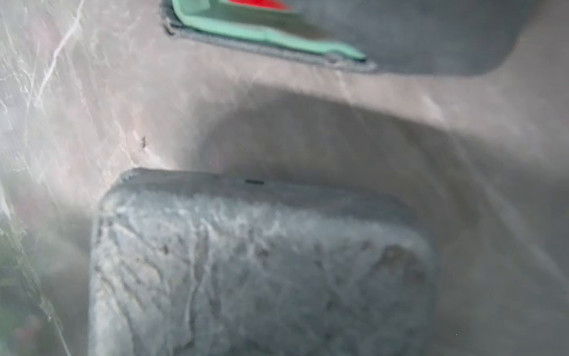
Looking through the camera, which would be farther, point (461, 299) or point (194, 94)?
point (194, 94)

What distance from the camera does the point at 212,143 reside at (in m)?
0.109

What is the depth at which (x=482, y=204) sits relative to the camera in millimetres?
88

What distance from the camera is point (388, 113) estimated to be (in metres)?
0.093

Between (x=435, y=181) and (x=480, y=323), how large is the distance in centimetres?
3.2

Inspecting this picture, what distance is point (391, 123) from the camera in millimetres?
93

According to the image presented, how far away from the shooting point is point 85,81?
4.95 inches

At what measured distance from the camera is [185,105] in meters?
0.111

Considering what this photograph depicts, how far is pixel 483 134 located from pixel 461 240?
22mm

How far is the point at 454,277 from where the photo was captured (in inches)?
3.56

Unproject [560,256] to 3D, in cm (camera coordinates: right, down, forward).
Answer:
(5.5, 1.6, 8.4)

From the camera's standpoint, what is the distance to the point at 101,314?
6.0 cm

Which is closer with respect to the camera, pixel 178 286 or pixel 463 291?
pixel 178 286

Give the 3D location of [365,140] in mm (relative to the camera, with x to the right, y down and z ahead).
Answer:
(19, -8, 95)

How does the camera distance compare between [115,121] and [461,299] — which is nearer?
[461,299]

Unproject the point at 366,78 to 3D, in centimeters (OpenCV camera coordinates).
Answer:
(1.9, -2.2, 9.4)

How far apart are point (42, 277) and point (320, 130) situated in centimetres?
14.0

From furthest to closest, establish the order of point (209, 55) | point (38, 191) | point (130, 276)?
point (38, 191)
point (209, 55)
point (130, 276)

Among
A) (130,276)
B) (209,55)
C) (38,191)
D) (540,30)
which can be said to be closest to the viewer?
(130,276)

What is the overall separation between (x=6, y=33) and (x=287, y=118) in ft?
0.458

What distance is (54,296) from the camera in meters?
0.139
